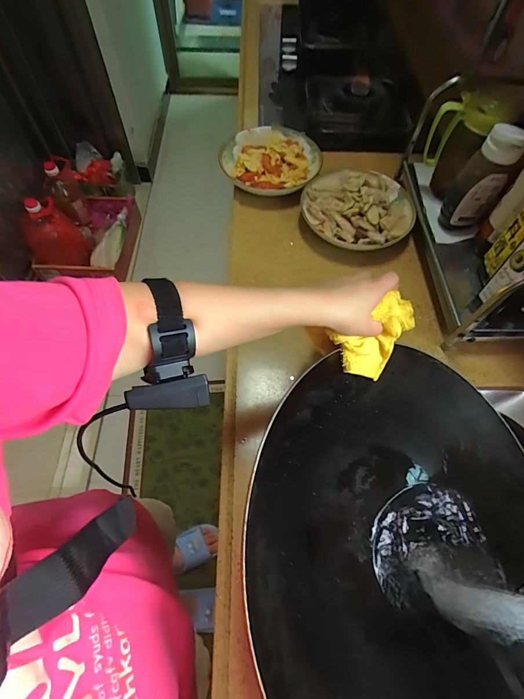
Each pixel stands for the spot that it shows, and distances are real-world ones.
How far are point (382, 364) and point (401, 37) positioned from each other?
108.9 cm

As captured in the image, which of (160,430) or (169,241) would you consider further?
(169,241)

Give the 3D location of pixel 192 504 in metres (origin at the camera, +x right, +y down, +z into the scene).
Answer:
(-0.219, 0.491, 1.131)

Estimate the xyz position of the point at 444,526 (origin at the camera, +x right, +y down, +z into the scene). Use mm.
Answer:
(256, 248, 500)

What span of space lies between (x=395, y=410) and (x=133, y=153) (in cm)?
173.6

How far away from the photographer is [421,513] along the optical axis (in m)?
0.507

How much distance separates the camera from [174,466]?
3.935 feet

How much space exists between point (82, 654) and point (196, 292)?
0.261m

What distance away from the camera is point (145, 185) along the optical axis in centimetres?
182.7

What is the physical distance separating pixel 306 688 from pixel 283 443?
0.207 metres

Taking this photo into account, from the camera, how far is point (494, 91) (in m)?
0.547

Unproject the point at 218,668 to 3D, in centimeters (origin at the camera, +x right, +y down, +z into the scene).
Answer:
(-4.3, 31.7, 35.5)

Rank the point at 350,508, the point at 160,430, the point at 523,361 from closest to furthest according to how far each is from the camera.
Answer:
the point at 350,508
the point at 523,361
the point at 160,430

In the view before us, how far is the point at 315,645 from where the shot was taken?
0.357 m

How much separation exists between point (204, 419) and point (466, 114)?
1.073 m

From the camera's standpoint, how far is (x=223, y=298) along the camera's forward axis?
1.029 feet

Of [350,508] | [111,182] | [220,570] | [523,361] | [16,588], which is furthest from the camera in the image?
[111,182]

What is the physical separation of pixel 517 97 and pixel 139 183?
1733mm

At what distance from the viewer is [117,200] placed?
5.253ft

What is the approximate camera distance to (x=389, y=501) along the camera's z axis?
50.8cm

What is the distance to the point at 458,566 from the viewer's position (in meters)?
0.470

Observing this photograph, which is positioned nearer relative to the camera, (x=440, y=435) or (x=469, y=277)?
(x=440, y=435)

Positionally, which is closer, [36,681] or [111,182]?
[36,681]
